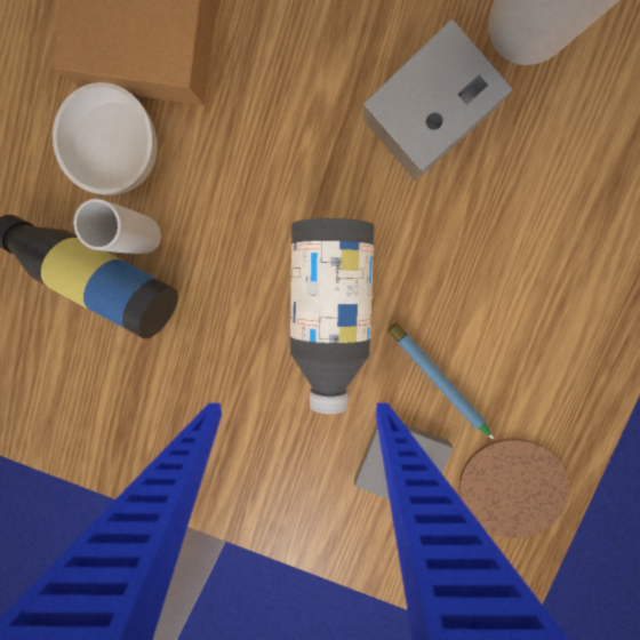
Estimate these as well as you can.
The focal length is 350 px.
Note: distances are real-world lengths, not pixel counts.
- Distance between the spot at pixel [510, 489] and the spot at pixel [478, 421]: 2.8 inches
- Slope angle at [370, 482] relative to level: 0 deg
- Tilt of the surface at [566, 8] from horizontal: 83 deg
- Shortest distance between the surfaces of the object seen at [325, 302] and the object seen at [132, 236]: 4.8 inches
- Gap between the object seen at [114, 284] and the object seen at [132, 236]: 0.2 inches
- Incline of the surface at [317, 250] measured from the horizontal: 16 deg
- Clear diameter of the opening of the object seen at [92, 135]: 3.1 inches
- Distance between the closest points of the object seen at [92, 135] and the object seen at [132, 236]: 0.7 inches
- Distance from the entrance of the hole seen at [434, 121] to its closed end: 0.6 inches
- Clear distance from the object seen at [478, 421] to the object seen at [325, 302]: 0.8 inches
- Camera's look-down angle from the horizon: 82 deg
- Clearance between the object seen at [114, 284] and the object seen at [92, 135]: 1.5 inches
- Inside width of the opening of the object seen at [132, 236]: 1.3 inches
